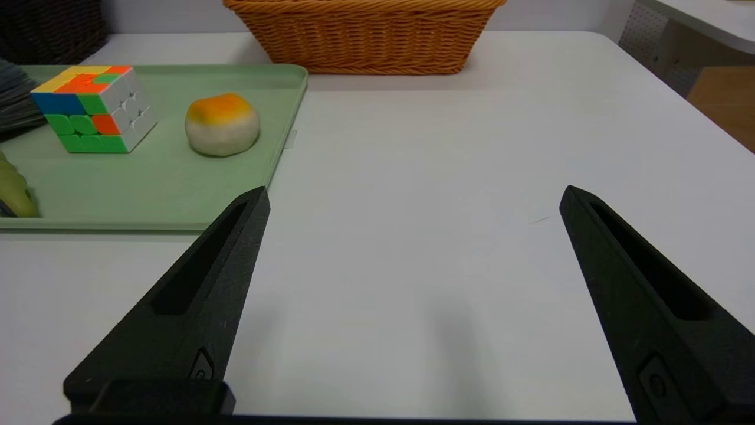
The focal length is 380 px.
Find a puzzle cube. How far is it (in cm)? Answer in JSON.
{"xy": [92, 101], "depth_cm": 29.7}
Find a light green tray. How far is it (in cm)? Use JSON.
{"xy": [161, 188], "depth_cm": 29.7}
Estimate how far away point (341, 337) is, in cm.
20.6
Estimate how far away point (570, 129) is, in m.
0.363
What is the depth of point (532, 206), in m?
0.282
